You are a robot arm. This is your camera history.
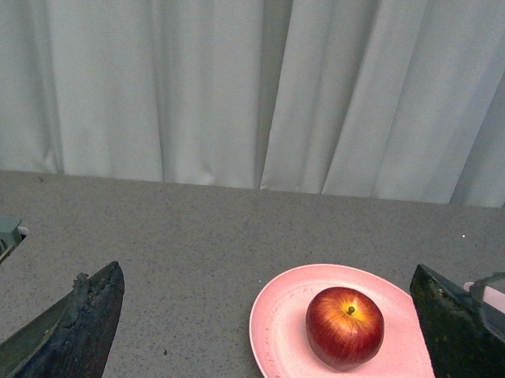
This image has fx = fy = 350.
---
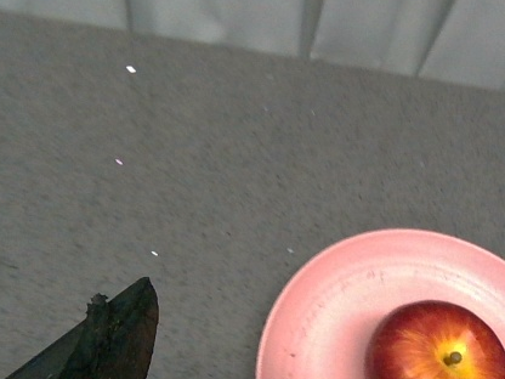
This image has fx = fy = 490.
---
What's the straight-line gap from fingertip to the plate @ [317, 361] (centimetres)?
23.0 cm.
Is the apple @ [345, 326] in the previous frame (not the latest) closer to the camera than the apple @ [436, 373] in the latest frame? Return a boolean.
False
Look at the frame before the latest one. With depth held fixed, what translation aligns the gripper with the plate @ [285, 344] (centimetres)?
5.2 cm right, then 26.7 cm down.
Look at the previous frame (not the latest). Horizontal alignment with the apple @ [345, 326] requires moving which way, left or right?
Right.
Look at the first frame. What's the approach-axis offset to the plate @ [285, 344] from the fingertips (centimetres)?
19.1 cm.
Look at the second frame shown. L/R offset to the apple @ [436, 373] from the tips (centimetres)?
5.5 cm right.
